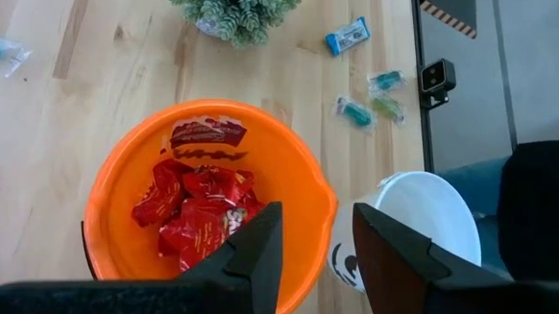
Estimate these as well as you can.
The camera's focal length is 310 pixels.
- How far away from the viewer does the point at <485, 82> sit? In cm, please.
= 202.6
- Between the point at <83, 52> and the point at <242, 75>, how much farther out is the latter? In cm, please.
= 6.6
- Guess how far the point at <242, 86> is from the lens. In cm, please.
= 39.3
